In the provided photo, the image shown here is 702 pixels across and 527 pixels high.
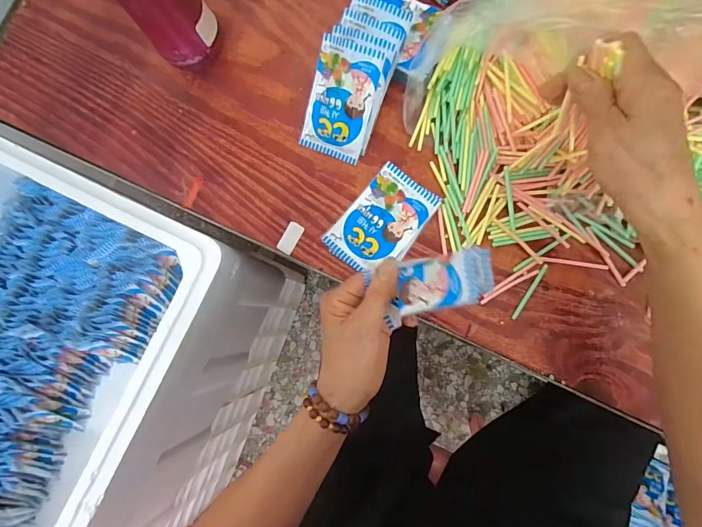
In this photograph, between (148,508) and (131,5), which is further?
(148,508)

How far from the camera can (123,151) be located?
436mm

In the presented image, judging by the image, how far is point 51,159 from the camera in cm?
42.8

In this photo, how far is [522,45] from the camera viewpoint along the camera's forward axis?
13.79 inches

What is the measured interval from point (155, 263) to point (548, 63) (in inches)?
20.59

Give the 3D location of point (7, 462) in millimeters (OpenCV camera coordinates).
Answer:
(-464, 269, 511)

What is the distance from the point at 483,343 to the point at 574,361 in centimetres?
8.3

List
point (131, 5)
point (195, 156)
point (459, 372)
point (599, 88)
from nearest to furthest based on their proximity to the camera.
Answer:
point (599, 88)
point (131, 5)
point (195, 156)
point (459, 372)

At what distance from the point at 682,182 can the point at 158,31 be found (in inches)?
17.76

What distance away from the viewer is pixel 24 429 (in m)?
0.536

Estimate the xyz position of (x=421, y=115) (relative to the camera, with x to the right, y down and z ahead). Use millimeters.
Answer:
(72, -150, 388)

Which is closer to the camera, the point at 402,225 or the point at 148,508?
the point at 402,225

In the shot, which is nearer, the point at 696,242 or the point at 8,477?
the point at 696,242

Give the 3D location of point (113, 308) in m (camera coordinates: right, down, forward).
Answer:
(-0.322, 0.062, 0.516)

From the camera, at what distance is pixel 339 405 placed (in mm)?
294

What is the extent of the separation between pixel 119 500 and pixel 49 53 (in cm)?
51.3

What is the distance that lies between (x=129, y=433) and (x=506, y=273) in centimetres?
40.3

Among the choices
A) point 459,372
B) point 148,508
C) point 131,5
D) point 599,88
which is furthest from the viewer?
point 459,372

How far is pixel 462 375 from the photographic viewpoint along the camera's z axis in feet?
3.081

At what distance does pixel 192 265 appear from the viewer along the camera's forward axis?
38.3 centimetres

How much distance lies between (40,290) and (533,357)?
25.22 inches

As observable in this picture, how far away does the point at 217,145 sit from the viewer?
0.418 meters

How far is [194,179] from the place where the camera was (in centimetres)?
41.9
